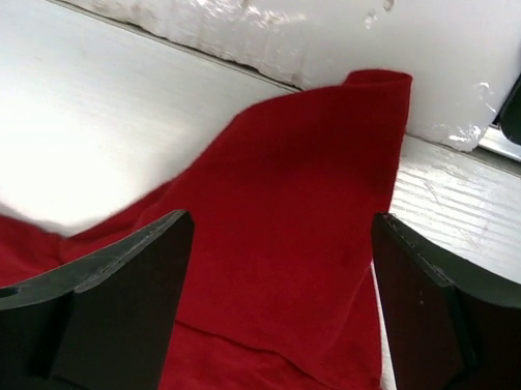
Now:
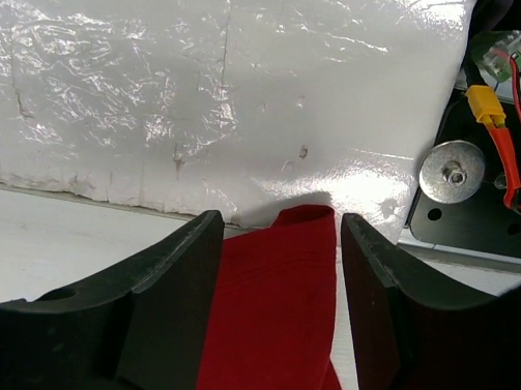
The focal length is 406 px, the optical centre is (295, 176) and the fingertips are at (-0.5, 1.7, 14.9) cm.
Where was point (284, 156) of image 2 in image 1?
[365, 6]
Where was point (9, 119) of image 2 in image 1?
out of view
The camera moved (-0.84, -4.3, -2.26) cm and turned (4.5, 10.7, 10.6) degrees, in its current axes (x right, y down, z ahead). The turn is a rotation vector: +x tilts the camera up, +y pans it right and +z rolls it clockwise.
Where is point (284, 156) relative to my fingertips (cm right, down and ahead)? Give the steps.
Same point in image 1: (365, 6)
Lens distortion: small
Without the rotation = (365, 6) rotated by (-4.5, -10.7, -10.6) degrees = (260, 41)
Disparity in y = 41 - 156 = -115 px
Pixels from centre = 41 - 176 = -135 px
Depth = (focal length · move down - pixels from centre · move ahead) / disparity = (406 · (-4.3) - (-135) · (-2.26)) / (-115) = (-1745.8 - 305.1) / (-115) = -2050.9 / (-115) = 17.8 cm
Right of the camera = (x - centre x) · depth / focal length = (284 - 295) · 17.8 / 406 = -0.5 cm
Down from the camera = (y - centre y) · depth / focal length = (156 - 176) · 17.8 / 406 = -0.9 cm
From the fingertips = (right, down, depth) - fingertips = (-0.5, -0.9, 17.8) - (-0.5, 1.7, 14.9) = (0.0, -2.6, 2.9) cm
Between the fingers? no
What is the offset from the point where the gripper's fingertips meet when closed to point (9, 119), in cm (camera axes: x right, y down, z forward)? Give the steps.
Same point in image 1: out of view, so can't triangulate
Depth by eye ≈ 16.5 cm
Right of the camera ≈ -11.8 cm
Down from the camera ≈ -2.3 cm
From the fingertips = (right, down, depth) - fingertips = (-11.8, -2.3, 16.5) - (-0.5, 1.7, 14.9) = (-11.3, -4.0, 1.6) cm
Between the fingers? no
